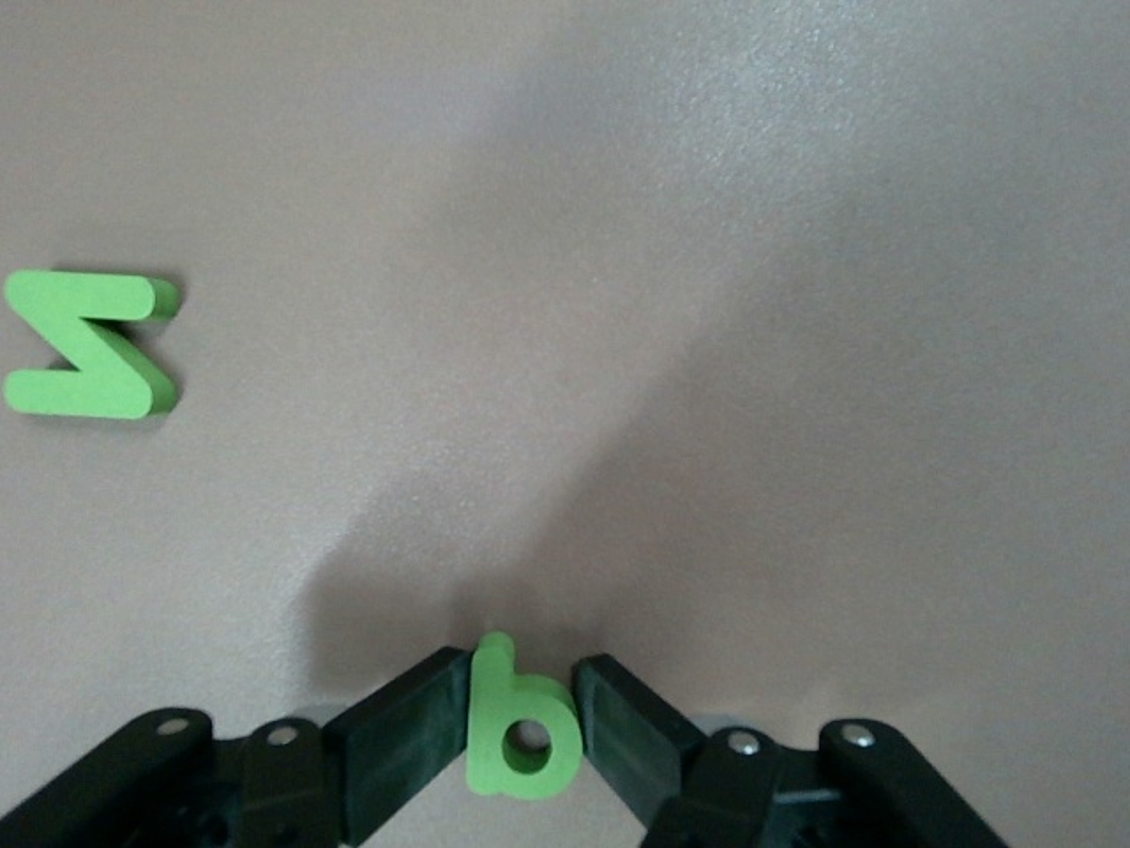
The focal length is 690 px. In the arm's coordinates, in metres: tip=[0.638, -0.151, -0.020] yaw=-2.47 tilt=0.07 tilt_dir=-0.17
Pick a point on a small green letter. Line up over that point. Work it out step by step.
Small green letter: pixel (518, 751)
Spot straight below the gripper: (527, 690)
Error right in the image ≈ 0.000 m
Error up in the image ≈ -0.006 m
Image right, in the arm's axes = (cos(yaw), sin(yaw)) = (cos(-2.47), sin(-2.47)) = (-0.783, -0.622)
Image up, in the arm's axes = (-sin(yaw), cos(yaw)) = (0.622, -0.783)
Move = error right × image right + error up × image up = 0.000 × (-0.783, -0.622) + (-0.006) × (0.622, -0.783) = (-0.004, 0.005) m
Goal = tip + move = (0.638, -0.151) + (-0.004, 0.005) = (0.634, -0.146) m
Length of the move = √((-0.004)² + 0.005²) = 0.006 m
Lined up already (within 0.02 m)? 0.006 < 0.02, so yes
